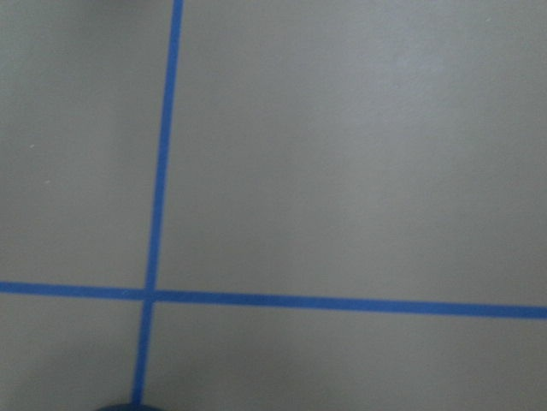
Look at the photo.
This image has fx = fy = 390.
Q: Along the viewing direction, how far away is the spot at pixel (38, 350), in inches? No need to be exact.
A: That's 14 inches.
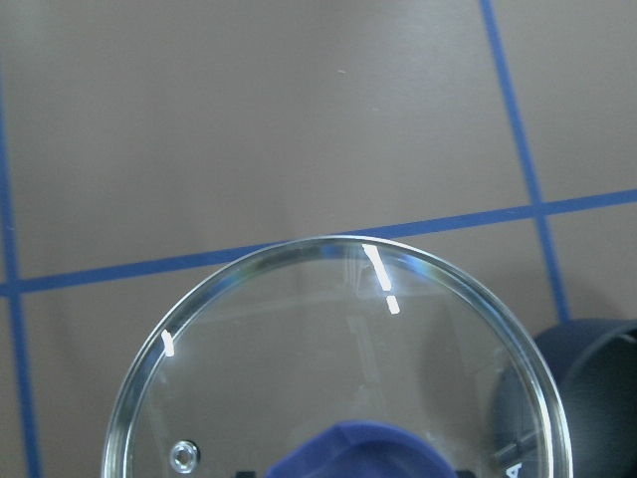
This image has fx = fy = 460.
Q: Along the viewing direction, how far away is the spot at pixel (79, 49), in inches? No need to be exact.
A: That's 14 inches.
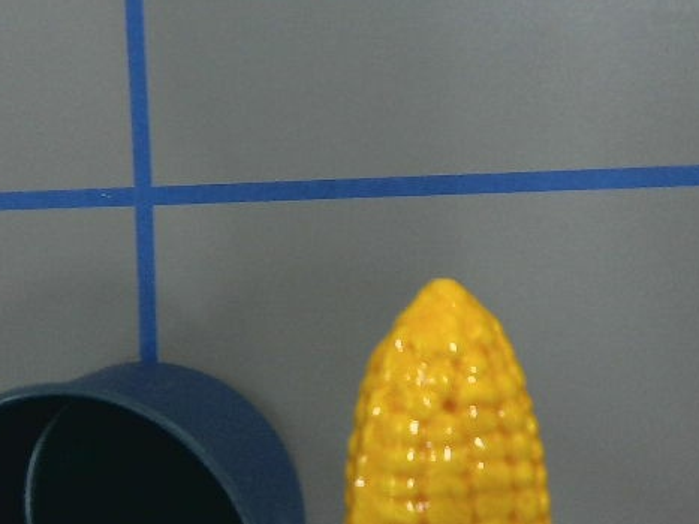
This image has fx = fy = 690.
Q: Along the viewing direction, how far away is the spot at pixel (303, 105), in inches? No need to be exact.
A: That's 14 inches.
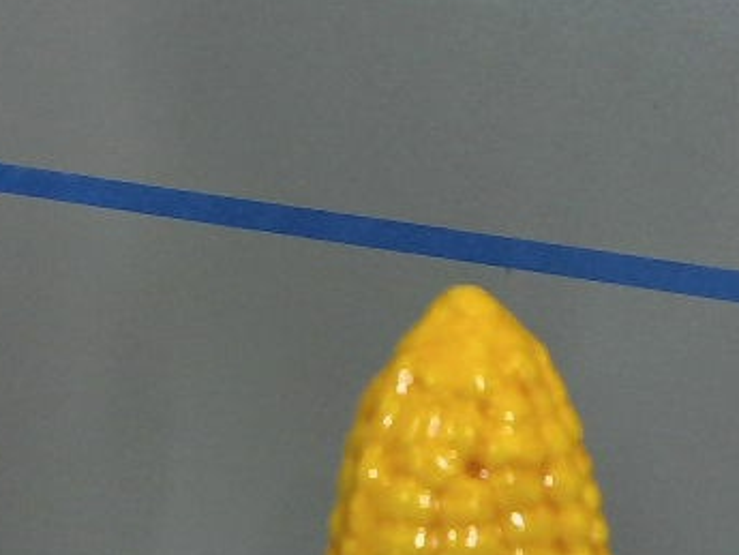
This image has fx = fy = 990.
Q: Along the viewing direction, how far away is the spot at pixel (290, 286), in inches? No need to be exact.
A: That's 13 inches.
